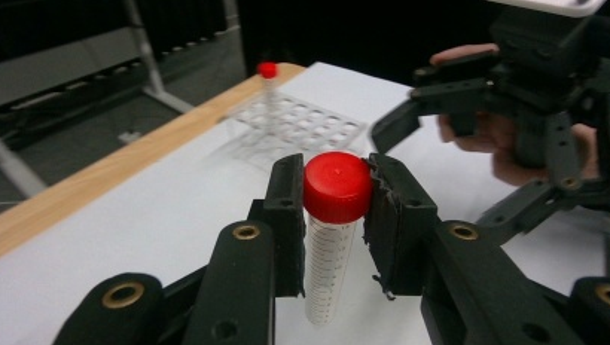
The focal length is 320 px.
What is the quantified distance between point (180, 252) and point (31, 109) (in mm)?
1942

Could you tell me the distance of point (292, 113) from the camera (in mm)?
399

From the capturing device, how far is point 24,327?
0.901 feet

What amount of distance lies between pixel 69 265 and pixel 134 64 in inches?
83.86

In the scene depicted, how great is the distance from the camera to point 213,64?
7.137 ft

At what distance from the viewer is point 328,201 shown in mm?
87

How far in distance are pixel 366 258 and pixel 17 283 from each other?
0.336m

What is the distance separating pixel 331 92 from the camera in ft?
1.909

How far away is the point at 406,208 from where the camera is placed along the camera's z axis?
7.1 cm

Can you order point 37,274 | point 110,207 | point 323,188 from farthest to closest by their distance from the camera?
point 110,207 → point 37,274 → point 323,188

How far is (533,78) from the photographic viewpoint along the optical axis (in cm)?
19.5

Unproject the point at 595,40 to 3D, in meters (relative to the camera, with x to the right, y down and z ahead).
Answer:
(0.150, -0.068, 0.166)

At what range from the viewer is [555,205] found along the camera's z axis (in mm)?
161

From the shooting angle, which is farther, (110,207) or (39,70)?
(39,70)

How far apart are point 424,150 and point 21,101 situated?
6.902ft

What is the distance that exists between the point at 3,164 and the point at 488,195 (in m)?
1.777

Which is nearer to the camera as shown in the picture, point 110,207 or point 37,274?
point 37,274

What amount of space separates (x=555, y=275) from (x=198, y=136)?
0.462m

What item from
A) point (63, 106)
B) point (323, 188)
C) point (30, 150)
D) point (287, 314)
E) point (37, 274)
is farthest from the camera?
point (63, 106)

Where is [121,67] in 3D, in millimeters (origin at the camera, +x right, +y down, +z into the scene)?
(-1164, -665, 2034)

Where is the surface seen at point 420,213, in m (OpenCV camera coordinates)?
(0.025, 0.009, 0.071)

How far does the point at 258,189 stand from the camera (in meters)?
0.398

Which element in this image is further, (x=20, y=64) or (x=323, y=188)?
(x=20, y=64)
